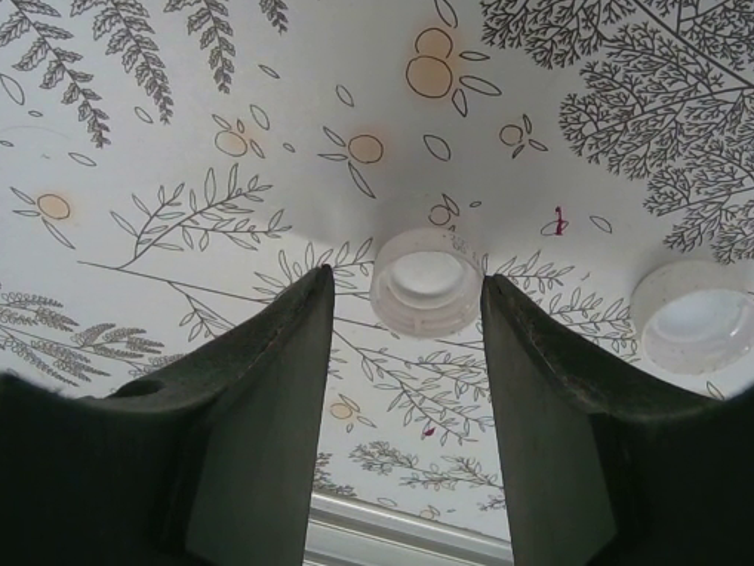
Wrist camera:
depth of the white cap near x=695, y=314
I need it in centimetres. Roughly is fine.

The depth is 15 centimetres.

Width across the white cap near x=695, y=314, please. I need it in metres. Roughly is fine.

roughly 0.03 metres

